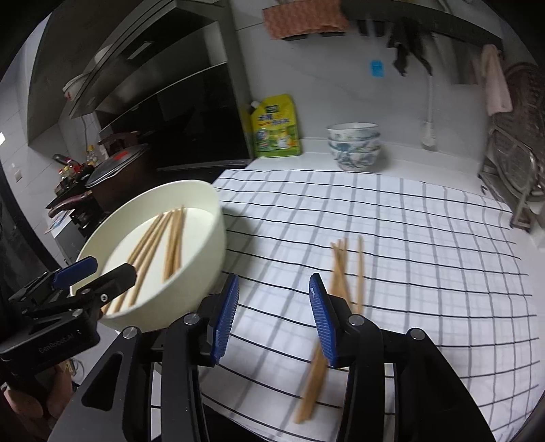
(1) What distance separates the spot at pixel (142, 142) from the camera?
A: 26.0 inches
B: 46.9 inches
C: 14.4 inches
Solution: A
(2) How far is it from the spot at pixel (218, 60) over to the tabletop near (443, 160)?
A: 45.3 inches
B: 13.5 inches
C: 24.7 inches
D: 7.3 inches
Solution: C
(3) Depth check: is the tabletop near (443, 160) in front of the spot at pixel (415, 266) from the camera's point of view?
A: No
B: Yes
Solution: A
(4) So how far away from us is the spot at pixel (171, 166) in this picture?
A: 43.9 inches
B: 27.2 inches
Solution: B
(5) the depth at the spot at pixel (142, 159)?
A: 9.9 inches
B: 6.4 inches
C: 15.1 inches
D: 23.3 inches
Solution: C
